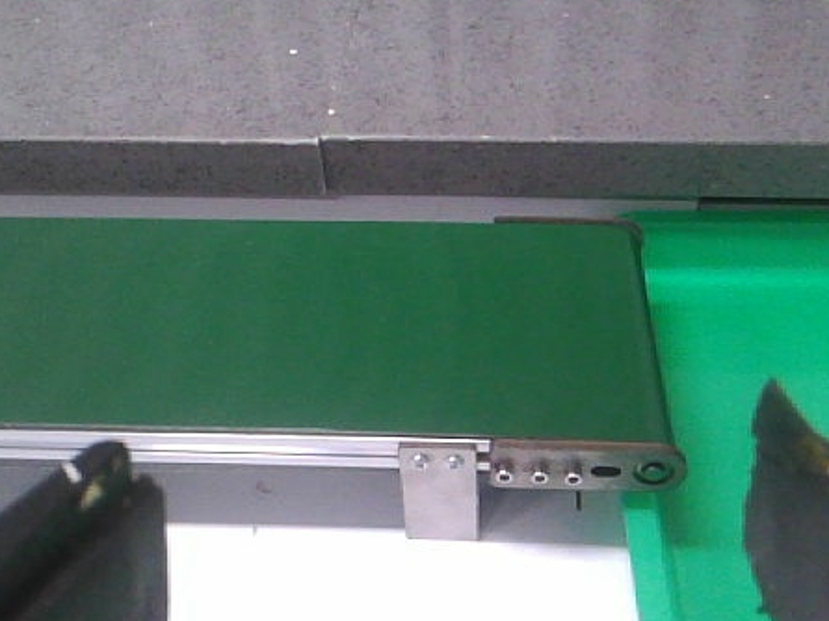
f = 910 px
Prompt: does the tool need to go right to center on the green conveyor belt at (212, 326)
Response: Nope.

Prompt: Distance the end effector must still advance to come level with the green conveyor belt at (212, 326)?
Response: 30.4 centimeters from the fingertips.

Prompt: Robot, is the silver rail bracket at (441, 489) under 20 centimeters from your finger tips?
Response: Nope.

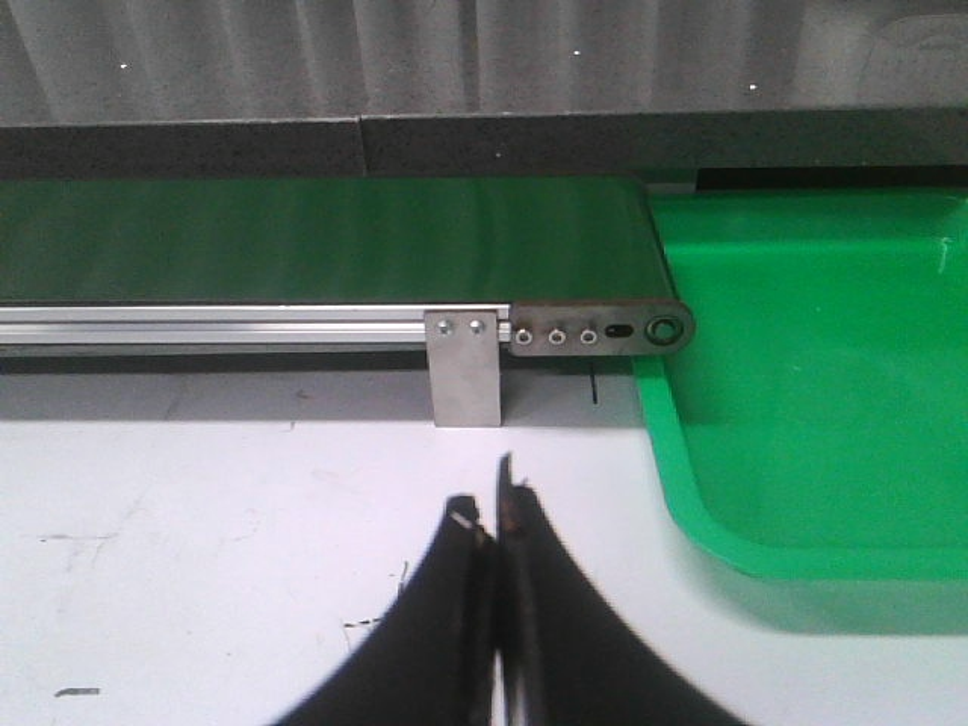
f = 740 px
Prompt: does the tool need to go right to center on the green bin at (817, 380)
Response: Yep.

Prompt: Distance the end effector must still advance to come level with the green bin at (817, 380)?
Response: 25.9 centimeters from the fingertips.

